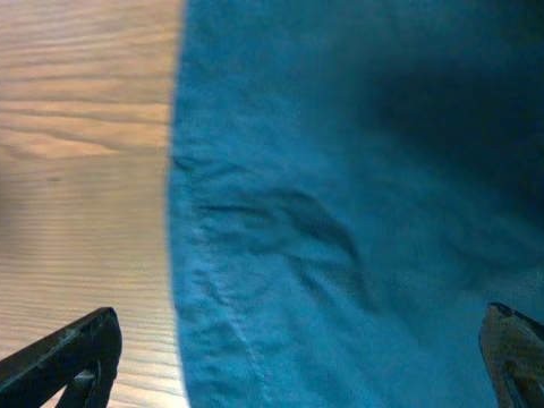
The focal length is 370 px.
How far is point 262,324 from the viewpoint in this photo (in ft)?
0.77

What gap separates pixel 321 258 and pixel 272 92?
4.30 inches

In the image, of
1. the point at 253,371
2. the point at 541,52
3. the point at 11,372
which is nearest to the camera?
the point at 11,372

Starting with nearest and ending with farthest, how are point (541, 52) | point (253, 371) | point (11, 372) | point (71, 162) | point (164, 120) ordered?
point (11, 372) < point (541, 52) < point (253, 371) < point (164, 120) < point (71, 162)

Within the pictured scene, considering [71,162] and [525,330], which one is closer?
[525,330]

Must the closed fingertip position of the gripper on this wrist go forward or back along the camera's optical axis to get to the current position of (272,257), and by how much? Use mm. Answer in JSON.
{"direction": "forward", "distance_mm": 138}

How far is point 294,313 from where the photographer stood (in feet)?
0.75

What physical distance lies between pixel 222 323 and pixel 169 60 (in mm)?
181

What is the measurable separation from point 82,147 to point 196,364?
0.573ft

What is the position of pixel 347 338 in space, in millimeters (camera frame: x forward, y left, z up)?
(218, -45, -81)

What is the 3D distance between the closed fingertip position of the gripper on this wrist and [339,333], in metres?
0.14

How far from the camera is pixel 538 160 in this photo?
0.615 feet

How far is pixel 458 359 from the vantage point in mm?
199

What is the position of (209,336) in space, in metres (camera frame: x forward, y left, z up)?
(0.245, 0.041, -0.087)

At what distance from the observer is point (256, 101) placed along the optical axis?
0.779 ft

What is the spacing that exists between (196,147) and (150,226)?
6.3cm

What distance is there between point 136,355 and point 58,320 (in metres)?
0.07

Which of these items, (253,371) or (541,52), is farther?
(253,371)

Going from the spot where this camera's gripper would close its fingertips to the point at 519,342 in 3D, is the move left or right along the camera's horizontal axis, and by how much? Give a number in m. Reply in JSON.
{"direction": "right", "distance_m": 0.048}

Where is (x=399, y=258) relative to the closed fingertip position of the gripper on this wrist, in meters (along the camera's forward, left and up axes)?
(0.115, -0.068, 0.002)

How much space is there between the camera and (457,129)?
0.660 feet

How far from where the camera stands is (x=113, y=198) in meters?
0.27

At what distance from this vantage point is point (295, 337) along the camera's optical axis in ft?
0.75

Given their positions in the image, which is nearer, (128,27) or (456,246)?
(456,246)

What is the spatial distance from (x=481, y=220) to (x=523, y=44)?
0.323 ft

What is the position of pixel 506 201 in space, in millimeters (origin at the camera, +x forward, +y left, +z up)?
(193, -129, 2)

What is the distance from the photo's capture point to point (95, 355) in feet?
0.29
